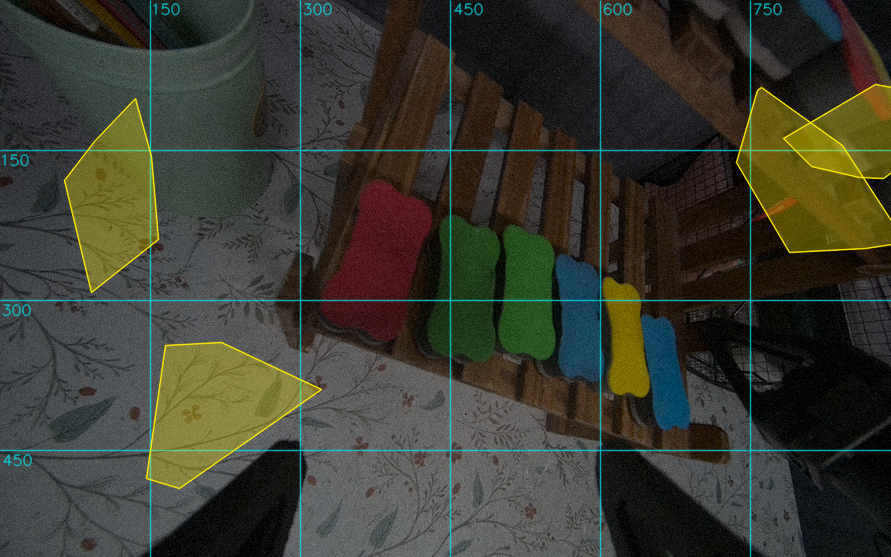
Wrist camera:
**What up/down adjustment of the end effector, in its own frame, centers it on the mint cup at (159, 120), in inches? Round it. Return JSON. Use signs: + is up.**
{"up_in": 3}

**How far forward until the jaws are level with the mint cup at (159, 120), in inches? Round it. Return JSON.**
{"result_in": 5}

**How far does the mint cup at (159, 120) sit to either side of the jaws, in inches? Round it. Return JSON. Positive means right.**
{"right_in": -6}

